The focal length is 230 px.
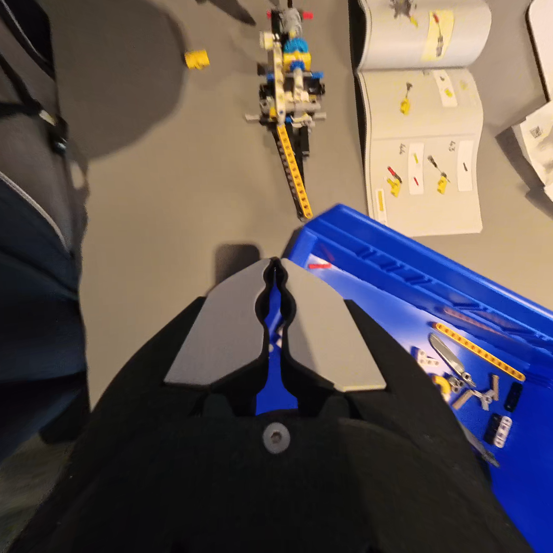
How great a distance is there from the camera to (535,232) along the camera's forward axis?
26.2 cm

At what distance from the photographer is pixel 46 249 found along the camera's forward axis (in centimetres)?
20.5

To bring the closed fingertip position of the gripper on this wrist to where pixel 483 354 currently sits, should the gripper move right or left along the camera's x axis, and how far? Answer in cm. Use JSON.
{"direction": "right", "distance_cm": 21.4}

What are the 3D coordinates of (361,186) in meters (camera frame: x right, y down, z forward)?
(0.095, -0.101, 0.260)

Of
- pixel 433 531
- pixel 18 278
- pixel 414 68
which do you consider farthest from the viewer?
pixel 414 68

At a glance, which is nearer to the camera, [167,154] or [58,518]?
[58,518]

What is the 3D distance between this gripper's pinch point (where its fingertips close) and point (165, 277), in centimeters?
15.6

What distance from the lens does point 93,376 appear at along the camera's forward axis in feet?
0.775

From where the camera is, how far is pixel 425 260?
0.157m

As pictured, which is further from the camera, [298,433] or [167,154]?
[167,154]

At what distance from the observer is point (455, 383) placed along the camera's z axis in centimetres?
24.0

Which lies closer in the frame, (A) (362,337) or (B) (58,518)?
(B) (58,518)

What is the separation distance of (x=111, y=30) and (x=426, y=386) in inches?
17.03

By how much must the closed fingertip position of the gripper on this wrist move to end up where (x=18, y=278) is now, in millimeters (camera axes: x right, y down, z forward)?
(-203, 10, 39)

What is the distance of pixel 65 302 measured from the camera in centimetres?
22.8

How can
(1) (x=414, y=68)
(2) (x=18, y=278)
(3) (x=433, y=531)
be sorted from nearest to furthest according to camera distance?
(3) (x=433, y=531) → (2) (x=18, y=278) → (1) (x=414, y=68)

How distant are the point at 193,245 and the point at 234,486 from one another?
23.3cm

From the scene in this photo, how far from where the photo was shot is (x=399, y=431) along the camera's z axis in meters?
0.055

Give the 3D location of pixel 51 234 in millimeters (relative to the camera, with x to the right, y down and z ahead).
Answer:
(-202, -38, 208)

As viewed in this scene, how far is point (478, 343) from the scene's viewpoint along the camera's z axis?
0.248 m

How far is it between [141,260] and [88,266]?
5.5cm

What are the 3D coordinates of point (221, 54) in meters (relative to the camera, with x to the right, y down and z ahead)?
(-0.063, -0.254, 0.265)

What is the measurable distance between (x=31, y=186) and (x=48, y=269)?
80mm

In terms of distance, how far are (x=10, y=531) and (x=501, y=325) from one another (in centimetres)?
175.8

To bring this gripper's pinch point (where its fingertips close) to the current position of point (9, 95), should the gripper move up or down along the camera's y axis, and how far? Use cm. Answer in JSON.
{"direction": "up", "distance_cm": 14.9}

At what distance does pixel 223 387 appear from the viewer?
0.211ft
